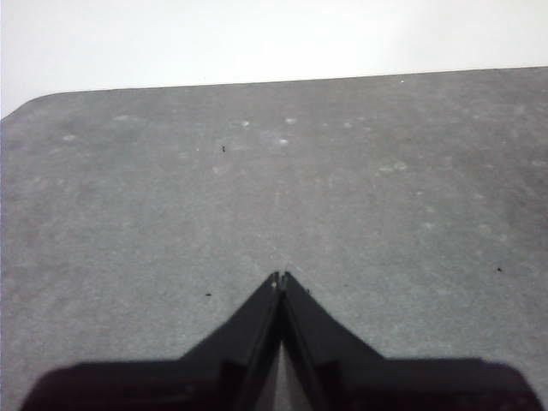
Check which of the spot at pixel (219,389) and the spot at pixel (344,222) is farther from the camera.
The more distant is the spot at pixel (344,222).
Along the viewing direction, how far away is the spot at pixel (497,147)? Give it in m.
Close to 0.472 metres.
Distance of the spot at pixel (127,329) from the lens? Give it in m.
0.260 metres from the camera.
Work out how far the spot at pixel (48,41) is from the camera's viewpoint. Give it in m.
I'd estimate 0.650 metres.
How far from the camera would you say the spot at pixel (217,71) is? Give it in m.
That's 0.706 metres.
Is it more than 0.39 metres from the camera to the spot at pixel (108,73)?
Yes
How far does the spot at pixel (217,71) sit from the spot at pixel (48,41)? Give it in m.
Roughly 0.281 metres in a straight line.
